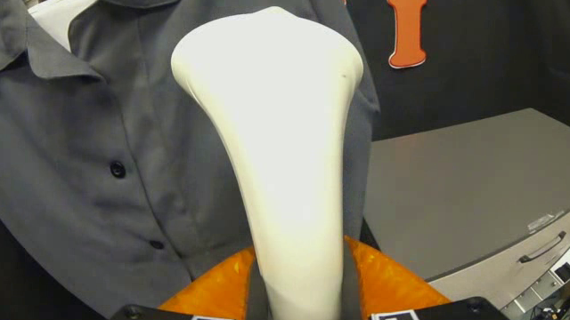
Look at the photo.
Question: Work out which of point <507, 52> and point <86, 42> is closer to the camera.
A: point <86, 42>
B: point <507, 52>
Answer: A: point <86, 42>

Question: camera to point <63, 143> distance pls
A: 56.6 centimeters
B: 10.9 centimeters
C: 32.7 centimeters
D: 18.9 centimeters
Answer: D: 18.9 centimeters

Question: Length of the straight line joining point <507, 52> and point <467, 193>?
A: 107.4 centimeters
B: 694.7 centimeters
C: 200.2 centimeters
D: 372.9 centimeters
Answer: A: 107.4 centimeters

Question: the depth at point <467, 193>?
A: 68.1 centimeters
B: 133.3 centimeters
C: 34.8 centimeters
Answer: C: 34.8 centimeters

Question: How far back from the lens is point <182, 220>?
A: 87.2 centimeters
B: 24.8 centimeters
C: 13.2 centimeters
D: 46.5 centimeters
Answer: B: 24.8 centimeters

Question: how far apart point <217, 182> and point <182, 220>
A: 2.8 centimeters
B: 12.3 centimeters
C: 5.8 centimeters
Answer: C: 5.8 centimeters

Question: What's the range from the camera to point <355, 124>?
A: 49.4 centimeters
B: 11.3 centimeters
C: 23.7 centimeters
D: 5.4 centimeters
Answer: C: 23.7 centimeters

